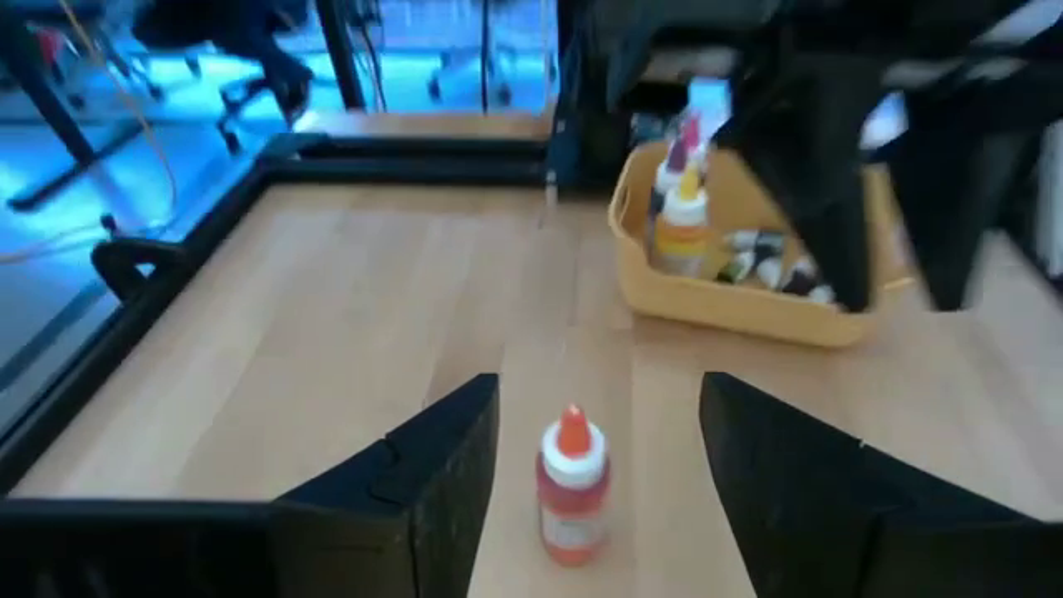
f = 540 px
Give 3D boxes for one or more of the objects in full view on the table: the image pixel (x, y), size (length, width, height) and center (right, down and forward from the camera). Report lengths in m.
1. red glue bottle: [572, 459], [0.031, 0.029, 0.102], [0.019, 0.098, 0.258] m

